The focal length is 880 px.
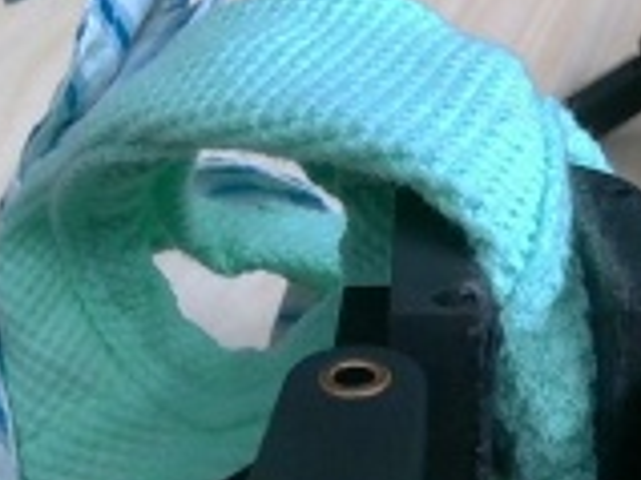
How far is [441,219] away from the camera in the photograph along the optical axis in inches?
3.68

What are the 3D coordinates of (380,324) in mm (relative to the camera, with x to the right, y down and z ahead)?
(6, 8, 88)

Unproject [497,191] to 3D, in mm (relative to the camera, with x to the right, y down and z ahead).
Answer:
(19, -5, 89)

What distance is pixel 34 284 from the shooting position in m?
0.14

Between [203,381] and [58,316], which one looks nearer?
[58,316]

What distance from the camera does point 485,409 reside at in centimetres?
8.1

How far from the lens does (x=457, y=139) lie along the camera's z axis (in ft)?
0.30

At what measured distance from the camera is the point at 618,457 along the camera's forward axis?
78mm

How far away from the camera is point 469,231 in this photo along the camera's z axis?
88 millimetres

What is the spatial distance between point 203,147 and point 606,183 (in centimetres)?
4.7

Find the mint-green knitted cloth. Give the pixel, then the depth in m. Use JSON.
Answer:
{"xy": [348, 106], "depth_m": 0.093}

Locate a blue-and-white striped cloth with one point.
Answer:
(94, 6)

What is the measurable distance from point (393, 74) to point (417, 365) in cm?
3.9

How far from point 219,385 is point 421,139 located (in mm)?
89

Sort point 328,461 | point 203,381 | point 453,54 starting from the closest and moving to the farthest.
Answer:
1. point 328,461
2. point 453,54
3. point 203,381

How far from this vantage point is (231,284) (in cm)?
27.7

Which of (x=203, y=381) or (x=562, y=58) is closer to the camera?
(x=203, y=381)

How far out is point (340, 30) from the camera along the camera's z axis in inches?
4.13

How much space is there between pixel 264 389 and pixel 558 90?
0.23 meters
